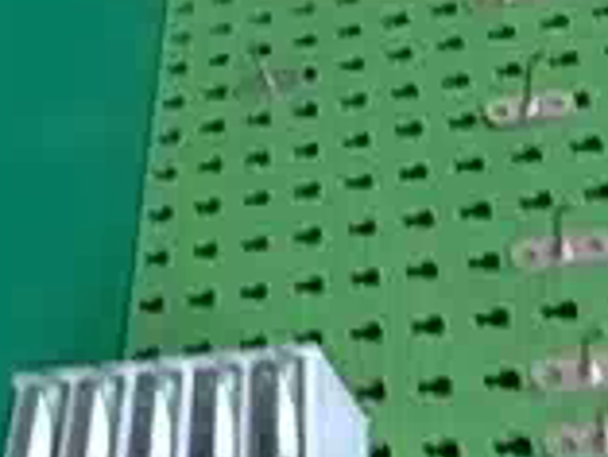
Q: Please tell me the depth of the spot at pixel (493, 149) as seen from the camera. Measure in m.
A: 0.76 metres.
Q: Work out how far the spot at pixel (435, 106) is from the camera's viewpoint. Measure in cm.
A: 80 centimetres.
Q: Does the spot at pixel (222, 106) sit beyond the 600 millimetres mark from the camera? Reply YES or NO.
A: YES.
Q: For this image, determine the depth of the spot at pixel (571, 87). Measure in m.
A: 0.77 metres.
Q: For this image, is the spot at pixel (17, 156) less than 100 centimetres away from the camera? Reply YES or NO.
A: YES.
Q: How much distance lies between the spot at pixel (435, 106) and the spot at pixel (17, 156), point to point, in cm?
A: 39 centimetres.
